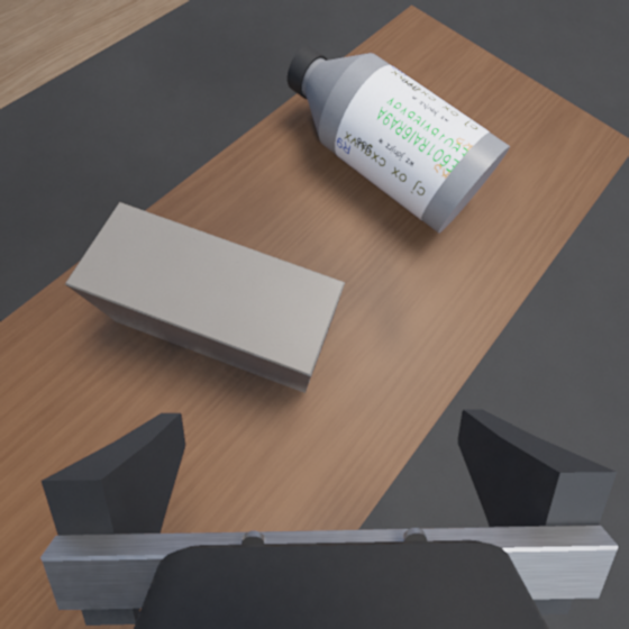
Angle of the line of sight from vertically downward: 20°
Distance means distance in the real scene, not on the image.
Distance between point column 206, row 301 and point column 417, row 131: 15.8 centimetres
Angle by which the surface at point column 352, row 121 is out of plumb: 32°
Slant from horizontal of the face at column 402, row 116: 24°
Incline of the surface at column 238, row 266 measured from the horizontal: 0°
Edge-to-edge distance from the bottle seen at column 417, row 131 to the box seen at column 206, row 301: 8.6 centimetres
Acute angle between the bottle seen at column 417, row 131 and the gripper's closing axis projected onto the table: 43°
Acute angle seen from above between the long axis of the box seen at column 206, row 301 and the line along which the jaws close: 21°
